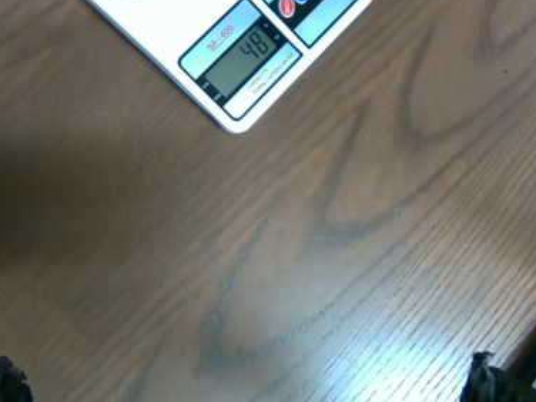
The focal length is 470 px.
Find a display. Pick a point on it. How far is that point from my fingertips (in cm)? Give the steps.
Where the fingertips would meet: pixel (243, 390), depth ≈ 9.5 cm
Display: pixel (253, 49), depth ≈ 30.8 cm
Forward = object depth - fingertip depth = 30.8 - 9.5 = 21.3 cm
Right of the fingertips ≈ 0.4 cm
Down from the fingertips ≈ -15.1 cm
Distance = sqrt(forward^2 + right^2 + down^2) = sqrt(21.3^2 + 0.4^2 + (-15.1)^2) = 26.1 cm
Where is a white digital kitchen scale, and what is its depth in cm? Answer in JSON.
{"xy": [234, 26], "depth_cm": 30.6}
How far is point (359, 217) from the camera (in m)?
0.323
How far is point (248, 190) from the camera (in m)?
0.315
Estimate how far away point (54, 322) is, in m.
0.290
